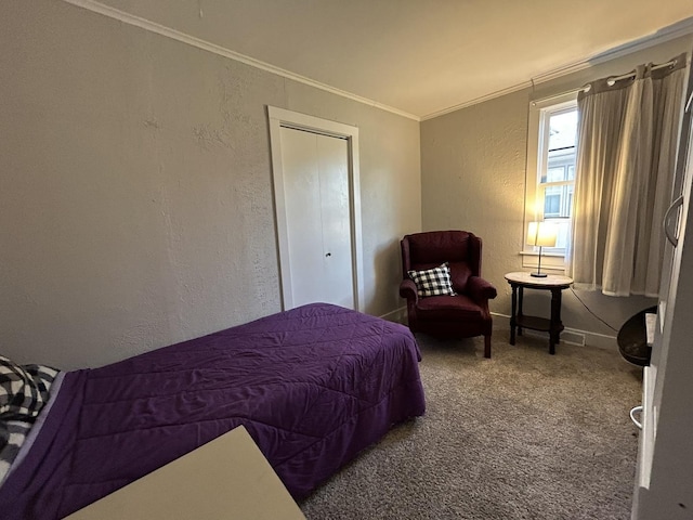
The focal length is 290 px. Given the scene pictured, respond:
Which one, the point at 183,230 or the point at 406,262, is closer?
the point at 183,230

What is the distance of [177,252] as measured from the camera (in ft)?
6.29

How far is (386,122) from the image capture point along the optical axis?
10.7 feet

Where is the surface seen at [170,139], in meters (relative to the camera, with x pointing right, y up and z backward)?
(-1.12, 0.77, -1.86)

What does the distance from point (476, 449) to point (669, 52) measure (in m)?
3.03

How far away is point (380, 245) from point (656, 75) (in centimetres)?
253

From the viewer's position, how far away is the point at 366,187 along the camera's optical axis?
313 centimetres

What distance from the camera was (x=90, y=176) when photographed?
1.59m

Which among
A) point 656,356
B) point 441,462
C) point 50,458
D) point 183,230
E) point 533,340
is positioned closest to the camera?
point 50,458

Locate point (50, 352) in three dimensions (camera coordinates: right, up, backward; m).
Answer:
(-1.55, -0.48, -1.53)

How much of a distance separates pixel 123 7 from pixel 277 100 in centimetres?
101

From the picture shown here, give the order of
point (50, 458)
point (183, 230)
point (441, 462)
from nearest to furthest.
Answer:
point (50, 458)
point (441, 462)
point (183, 230)

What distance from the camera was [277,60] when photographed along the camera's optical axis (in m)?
2.20

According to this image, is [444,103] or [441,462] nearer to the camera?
[441,462]

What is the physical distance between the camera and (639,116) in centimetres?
217

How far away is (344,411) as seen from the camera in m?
1.45

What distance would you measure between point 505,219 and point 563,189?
0.56 metres

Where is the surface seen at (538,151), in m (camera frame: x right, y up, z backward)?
(1.86, 1.05, -2.83)

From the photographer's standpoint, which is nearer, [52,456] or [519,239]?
[52,456]

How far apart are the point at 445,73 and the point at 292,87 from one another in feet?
4.32

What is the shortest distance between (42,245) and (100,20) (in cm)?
125

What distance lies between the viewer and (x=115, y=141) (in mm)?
1662

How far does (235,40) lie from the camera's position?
6.37 ft
